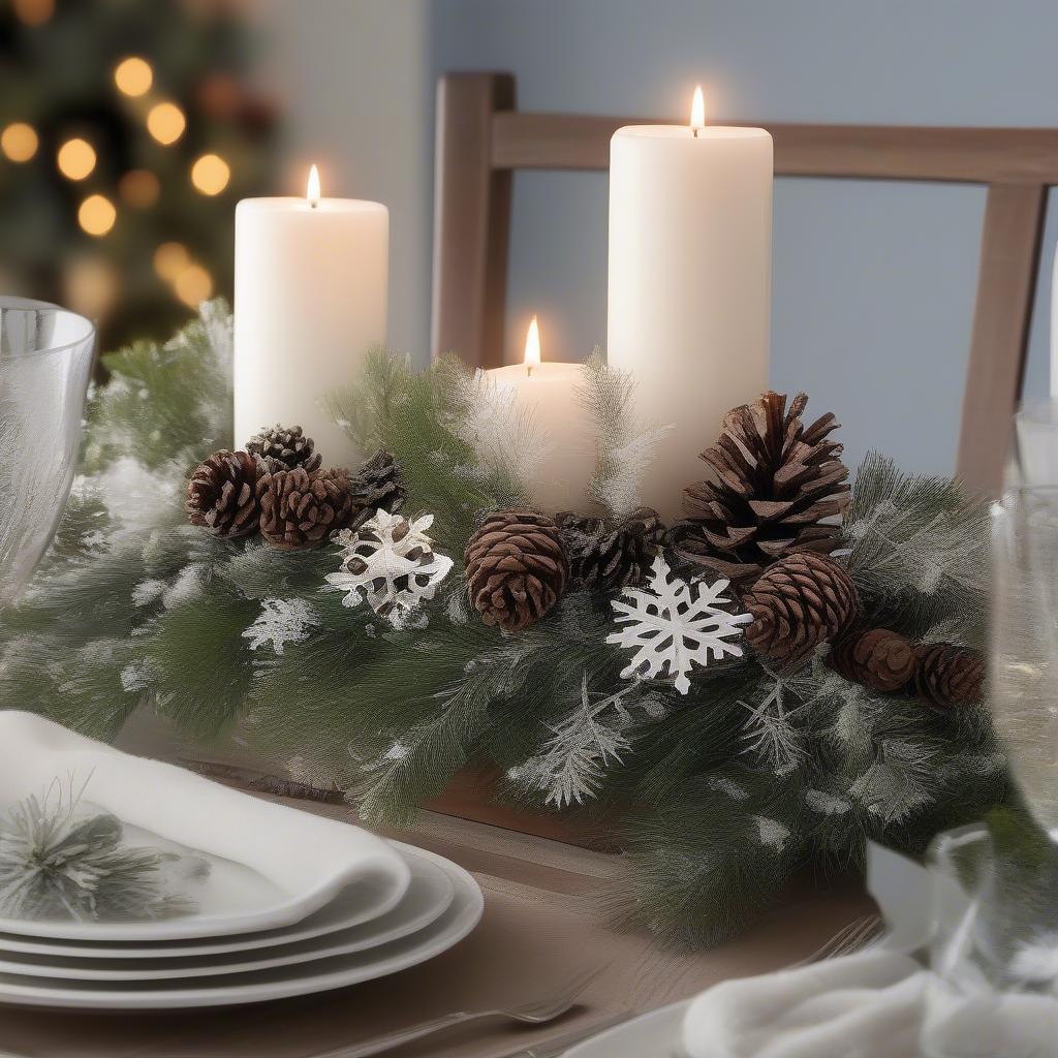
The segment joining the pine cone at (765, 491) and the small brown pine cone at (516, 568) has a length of 12.8 cm.
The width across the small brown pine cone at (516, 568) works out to 4.7 cm.
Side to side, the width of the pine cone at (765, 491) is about 7.4 cm.
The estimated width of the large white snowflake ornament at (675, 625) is 6.2 cm.
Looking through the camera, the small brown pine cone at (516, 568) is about 94.1 cm away.
